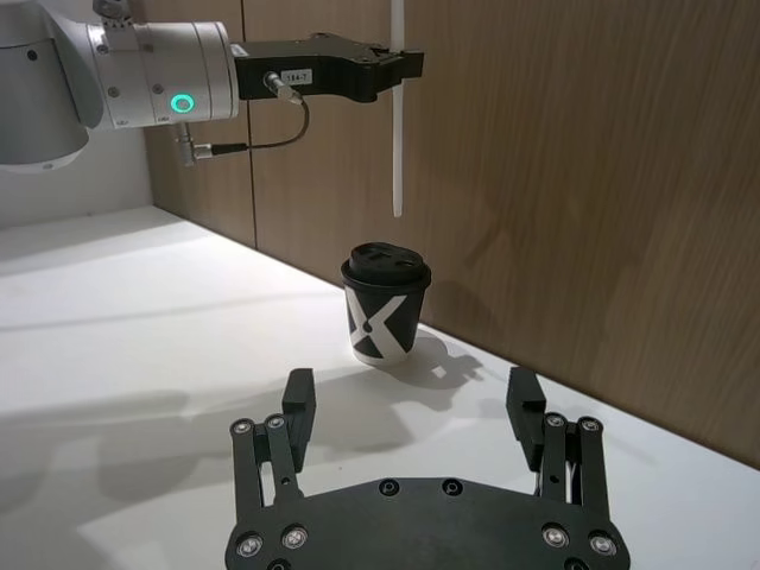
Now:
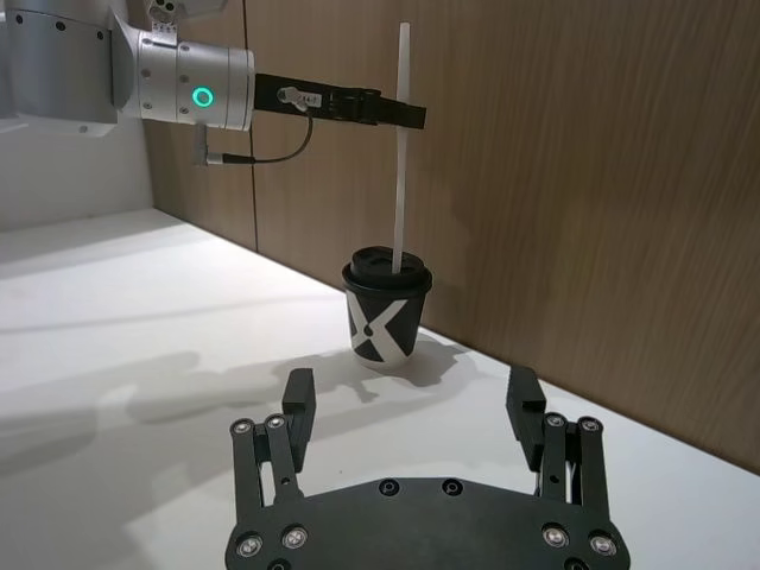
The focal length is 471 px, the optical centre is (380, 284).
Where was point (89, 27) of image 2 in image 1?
moved
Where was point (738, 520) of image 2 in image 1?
[739, 517]
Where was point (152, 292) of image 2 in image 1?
[151, 290]
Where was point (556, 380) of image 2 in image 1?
[557, 377]
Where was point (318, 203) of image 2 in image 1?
[317, 200]
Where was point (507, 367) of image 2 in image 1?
[508, 365]
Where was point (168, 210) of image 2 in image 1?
[167, 208]
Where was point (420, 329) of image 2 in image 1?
[420, 325]
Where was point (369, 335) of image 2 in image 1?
[369, 331]
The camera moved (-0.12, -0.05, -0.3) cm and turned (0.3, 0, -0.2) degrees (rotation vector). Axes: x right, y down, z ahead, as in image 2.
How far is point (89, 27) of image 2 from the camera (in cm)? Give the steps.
In image 1: it moved, so can't triangulate
Depth ≈ 28.5 cm
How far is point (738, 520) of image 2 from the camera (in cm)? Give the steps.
In image 1: (739, 517)
Lens distortion: small
Corrected for the turn = (739, 517) rotated by (-0.3, 0, 0.2) degrees = (739, 521)
Shift in x = 739 - 738 = 1 px, too small to triangulate
Depth ≈ 32.9 cm
